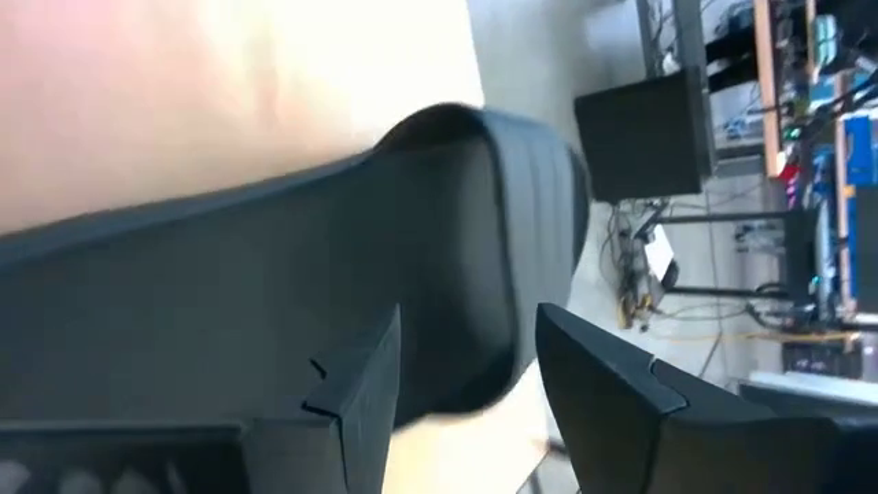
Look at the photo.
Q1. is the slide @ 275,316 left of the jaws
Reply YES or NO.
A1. YES

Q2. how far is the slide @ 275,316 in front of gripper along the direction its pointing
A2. Looks like 15.9 centimetres.

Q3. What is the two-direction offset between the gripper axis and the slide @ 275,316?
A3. You'd move 11.6 centimetres to the left and 8.8 centimetres down.

